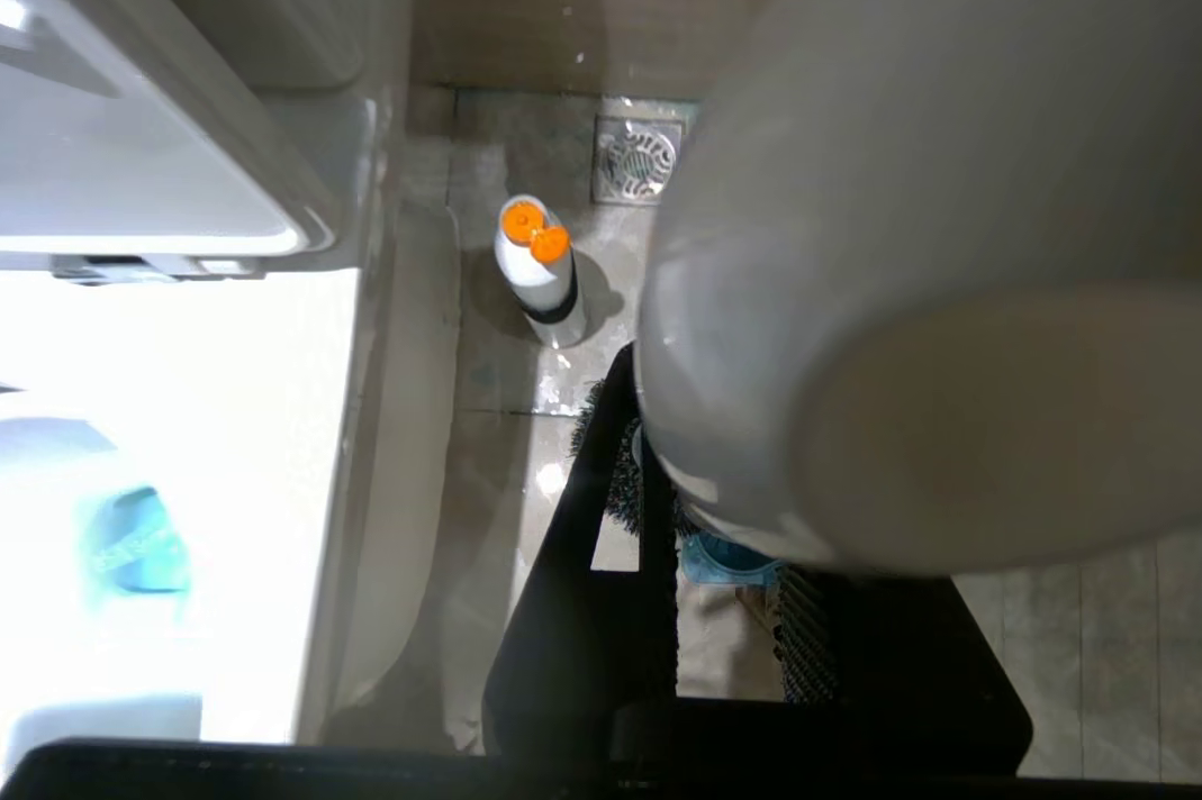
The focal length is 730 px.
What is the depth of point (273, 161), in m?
0.283
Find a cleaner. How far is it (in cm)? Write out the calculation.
Position in the image: (533, 253)
Edge pixels: (506, 279), (573, 264)
Size in pixels = √((573 - 506)² + (279 - 264)²) = 69 px
True size ≈ 5.2 cm
Depth = focal length · true size / size in pixels = 730 · 5.2 / 69 = 55.0 cm
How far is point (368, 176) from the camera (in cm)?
36.9
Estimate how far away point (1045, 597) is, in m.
0.749
